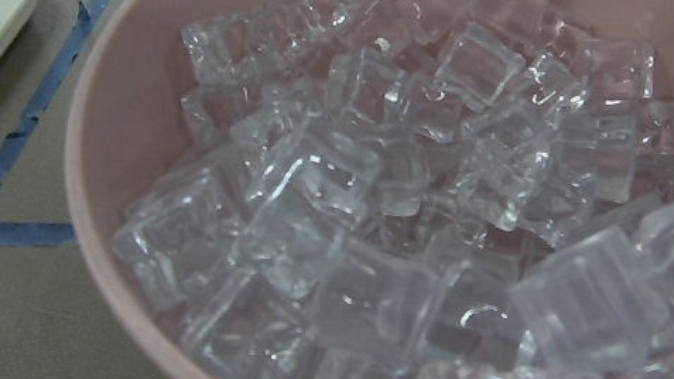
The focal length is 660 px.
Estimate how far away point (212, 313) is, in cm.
13.0
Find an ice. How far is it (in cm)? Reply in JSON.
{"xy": [592, 313], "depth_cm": 13.6}
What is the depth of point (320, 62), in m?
0.22
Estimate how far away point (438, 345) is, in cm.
14.1
